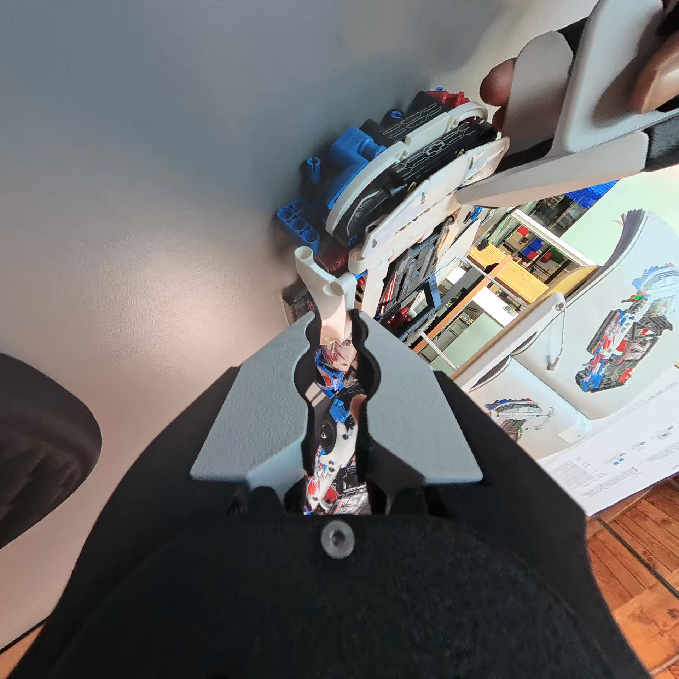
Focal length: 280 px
Q: The point at (x=642, y=485) to the point at (x=35, y=518), how far? Report lengths in centimetres. Digits only.
A: 83.6
Q: How far into the scene is the point at (x=35, y=518), counting from the camera? Report lengths in centimetres. Digits only.
A: 12.4
Q: The point at (x=168, y=191) — depth? Report lengths in centimetres. Digits only.
A: 8.5
